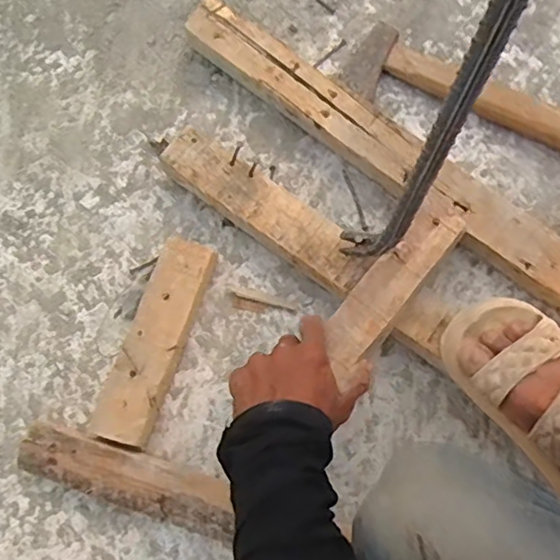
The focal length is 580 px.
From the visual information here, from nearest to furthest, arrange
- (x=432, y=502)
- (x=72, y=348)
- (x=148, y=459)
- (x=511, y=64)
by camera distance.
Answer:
(x=432, y=502) → (x=148, y=459) → (x=72, y=348) → (x=511, y=64)

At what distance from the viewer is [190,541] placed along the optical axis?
0.57 m

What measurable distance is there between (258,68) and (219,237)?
0.645ft

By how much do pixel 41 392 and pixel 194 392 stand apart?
164 mm

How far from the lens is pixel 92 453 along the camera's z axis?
55.8 centimetres

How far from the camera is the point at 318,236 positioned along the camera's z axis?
0.60 m

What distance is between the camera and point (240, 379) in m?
0.48

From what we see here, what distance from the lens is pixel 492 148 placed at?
0.67 meters

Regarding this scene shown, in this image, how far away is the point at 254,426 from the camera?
1.393 feet

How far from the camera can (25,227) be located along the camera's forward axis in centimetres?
66.2

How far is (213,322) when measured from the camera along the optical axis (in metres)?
0.63

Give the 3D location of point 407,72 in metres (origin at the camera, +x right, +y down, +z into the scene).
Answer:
(0.148, -0.241, 0.672)

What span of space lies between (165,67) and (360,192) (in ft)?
0.94

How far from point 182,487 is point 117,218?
0.30 metres

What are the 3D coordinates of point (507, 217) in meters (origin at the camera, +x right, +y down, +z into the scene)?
(0.237, -0.066, 0.605)

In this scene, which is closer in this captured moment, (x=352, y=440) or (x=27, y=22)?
(x=352, y=440)

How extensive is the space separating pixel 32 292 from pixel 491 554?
519 mm

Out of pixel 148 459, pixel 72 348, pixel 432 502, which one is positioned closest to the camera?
pixel 432 502

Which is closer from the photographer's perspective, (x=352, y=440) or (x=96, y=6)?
(x=352, y=440)

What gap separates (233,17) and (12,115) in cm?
29.0

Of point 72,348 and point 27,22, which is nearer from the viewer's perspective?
point 72,348

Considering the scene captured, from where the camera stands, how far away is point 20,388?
614 mm

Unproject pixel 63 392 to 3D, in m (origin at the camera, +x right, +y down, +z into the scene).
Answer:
(-0.228, 0.119, 0.611)
